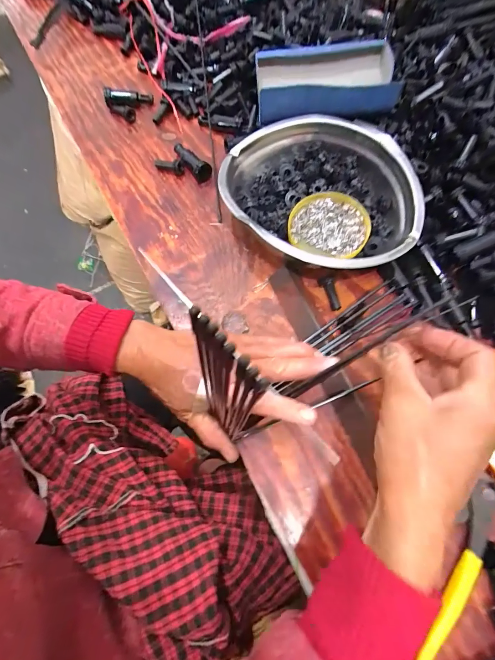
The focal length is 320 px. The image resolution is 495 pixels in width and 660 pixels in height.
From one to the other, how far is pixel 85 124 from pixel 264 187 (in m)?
0.305

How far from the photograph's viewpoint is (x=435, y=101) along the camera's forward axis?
0.373 meters

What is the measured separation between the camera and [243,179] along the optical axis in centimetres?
38.8

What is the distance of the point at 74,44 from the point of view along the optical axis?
54.7 cm

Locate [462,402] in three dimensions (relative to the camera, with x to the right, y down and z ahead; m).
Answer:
(0.131, 0.044, 0.197)

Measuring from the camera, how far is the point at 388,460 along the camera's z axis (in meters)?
0.190

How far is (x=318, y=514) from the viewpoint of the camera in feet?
0.898

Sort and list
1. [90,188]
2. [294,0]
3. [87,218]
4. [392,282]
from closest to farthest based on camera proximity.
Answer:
[392,282], [294,0], [90,188], [87,218]

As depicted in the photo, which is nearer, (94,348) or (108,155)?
(94,348)

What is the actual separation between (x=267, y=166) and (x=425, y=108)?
19.2cm

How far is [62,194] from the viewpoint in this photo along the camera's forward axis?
957mm

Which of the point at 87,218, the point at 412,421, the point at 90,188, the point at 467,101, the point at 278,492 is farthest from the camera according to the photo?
the point at 87,218

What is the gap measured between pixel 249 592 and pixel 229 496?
112 millimetres

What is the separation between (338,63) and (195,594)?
0.651 metres

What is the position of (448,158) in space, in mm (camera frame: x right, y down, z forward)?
(233, -198, 374)

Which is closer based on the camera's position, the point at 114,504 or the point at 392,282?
the point at 392,282

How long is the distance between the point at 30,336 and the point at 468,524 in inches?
15.82

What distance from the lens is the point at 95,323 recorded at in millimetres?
290

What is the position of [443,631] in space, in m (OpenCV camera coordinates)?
(0.142, 0.217, 0.233)

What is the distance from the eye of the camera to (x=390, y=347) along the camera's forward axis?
0.817ft

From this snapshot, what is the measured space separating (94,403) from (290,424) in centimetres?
31.1

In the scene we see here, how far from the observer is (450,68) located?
0.393 meters
